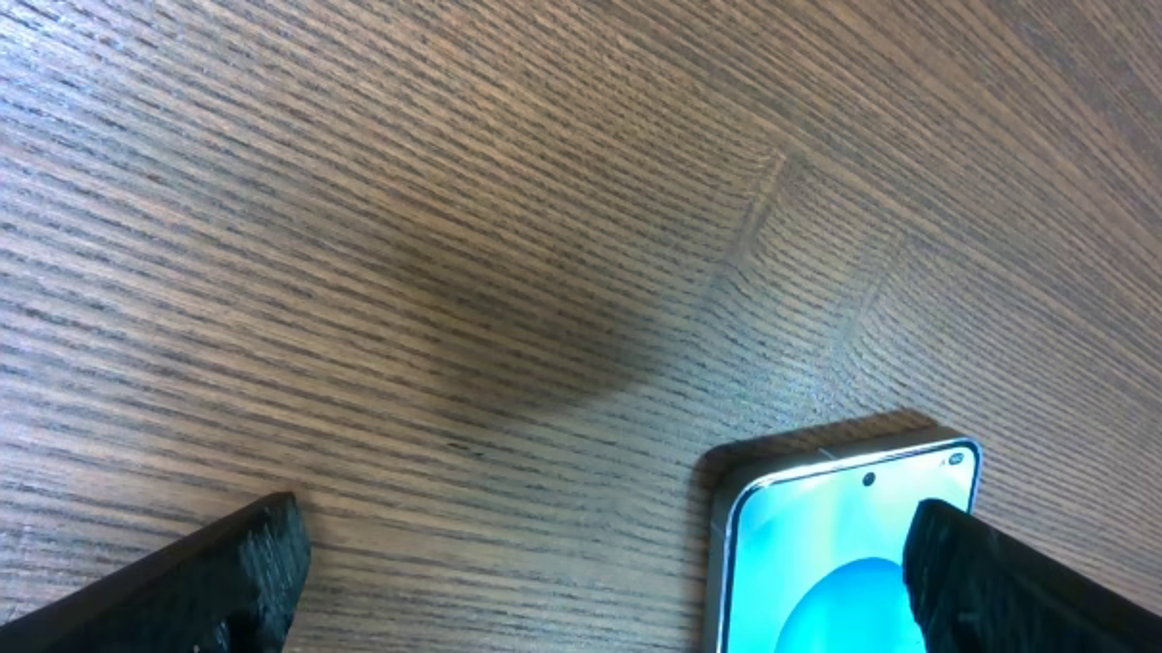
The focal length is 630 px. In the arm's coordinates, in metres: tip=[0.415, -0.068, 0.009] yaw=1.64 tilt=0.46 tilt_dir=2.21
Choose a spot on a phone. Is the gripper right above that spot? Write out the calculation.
Phone: at (813, 511)
Going straight down, the gripper lands at: (563, 466)
Offset right in the image ≈ 0.052 m
Offset up in the image ≈ -0.016 m
Image right, in the arm's axes = (cos(yaw), sin(yaw)) = (cos(1.64), sin(1.64)) = (-0.069, 0.998)
Image up, in the arm's axes = (-sin(yaw), cos(yaw)) = (-0.998, -0.069)
Move = offset right · image right + offset up · image up = 0.052 · (-0.069, 0.998) + (-0.016) · (-0.998, -0.069) = (0.012, 0.053) m
Goal = tip + move = (0.415, -0.068) + (0.012, 0.053) = (0.427, -0.015) m
Distance to move = √(0.012² + 0.053²) = 0.054 m
Lined up (within 0.02 m)? 0.054 ≥ 0.02, so no
